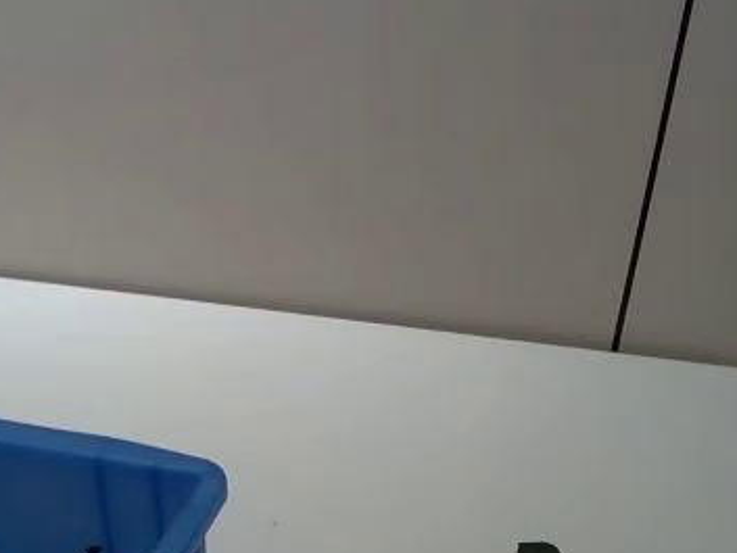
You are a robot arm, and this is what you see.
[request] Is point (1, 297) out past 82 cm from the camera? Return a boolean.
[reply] False
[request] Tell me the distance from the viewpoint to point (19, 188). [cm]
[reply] 57.7 cm.
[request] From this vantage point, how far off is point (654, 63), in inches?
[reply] 19.0 in.
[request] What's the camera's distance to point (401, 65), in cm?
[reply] 50.5 cm.
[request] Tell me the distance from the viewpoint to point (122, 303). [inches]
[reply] 22.3 in.
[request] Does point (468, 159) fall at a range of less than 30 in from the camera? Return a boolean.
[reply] True
